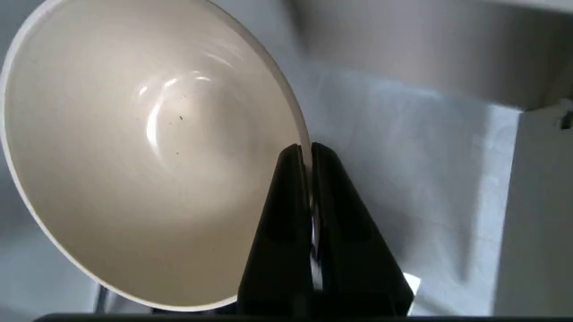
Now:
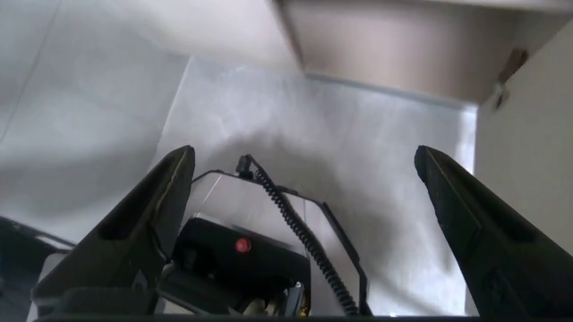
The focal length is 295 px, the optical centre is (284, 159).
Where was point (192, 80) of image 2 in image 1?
hidden
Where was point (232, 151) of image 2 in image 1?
hidden
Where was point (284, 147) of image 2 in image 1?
hidden
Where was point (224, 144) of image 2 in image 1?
hidden
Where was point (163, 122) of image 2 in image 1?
hidden
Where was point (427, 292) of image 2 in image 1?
[441, 302]
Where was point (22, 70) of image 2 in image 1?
out of view
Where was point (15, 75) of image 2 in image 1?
out of view
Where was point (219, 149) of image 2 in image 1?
hidden
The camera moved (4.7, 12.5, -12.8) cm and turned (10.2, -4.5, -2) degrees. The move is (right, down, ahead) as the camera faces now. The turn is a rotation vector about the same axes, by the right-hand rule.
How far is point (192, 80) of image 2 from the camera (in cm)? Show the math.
Match in image 1: hidden, so can't triangulate
Estimated depth ≈ 94.8 cm
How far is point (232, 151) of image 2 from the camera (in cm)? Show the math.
Match in image 1: hidden, so can't triangulate
Estimated depth ≈ 87.0 cm
